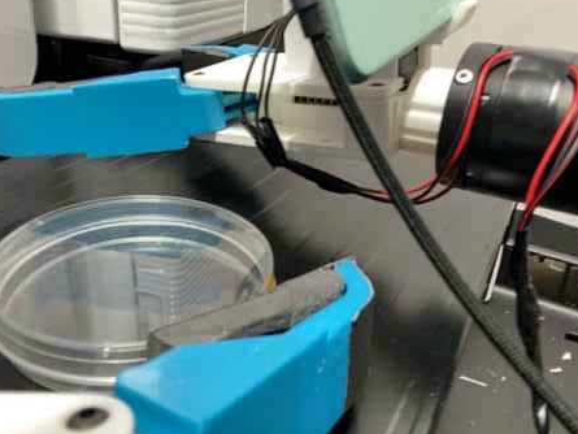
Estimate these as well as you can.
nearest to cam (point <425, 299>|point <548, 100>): point <548, 100>
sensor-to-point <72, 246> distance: 20.8 centimetres
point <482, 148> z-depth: 19.5 centimetres
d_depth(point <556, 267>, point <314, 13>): 31.4 centimetres
